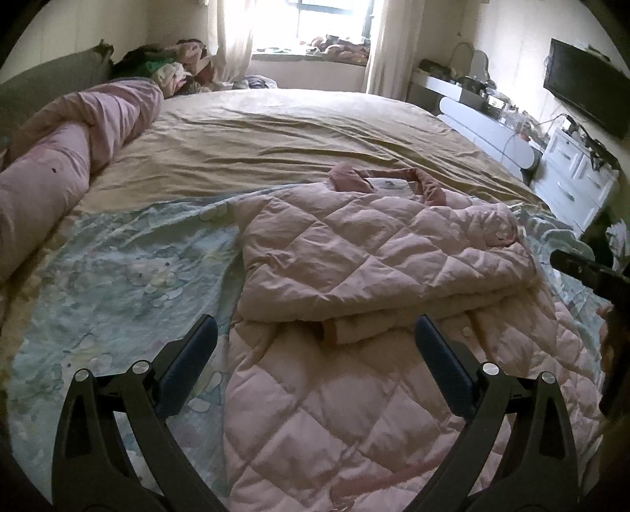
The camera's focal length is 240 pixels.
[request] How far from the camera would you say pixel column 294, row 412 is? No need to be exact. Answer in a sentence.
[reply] From the viewpoint of this photo, pixel column 294, row 412 is 17cm away.
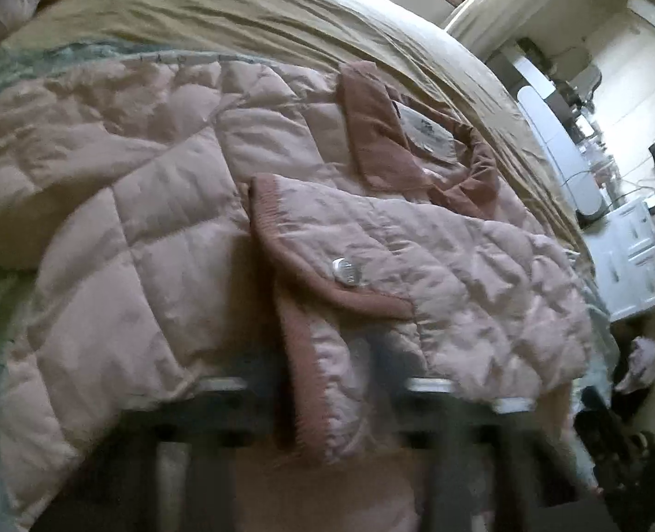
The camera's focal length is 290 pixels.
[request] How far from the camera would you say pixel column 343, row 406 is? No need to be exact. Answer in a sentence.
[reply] From the viewpoint of this photo, pixel column 343, row 406 is 9cm away.
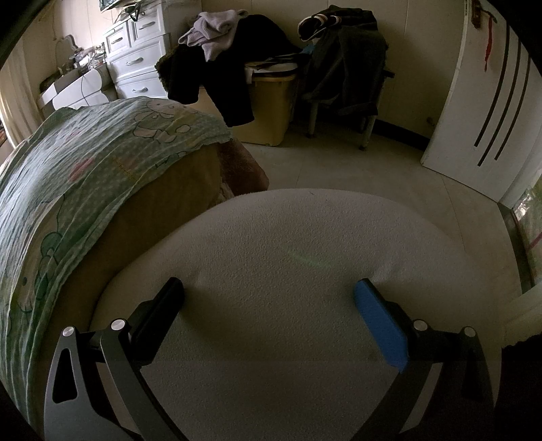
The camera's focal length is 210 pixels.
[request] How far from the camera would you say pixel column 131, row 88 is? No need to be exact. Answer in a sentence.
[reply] From the viewpoint of this photo, pixel column 131, row 88 is 81cm away.
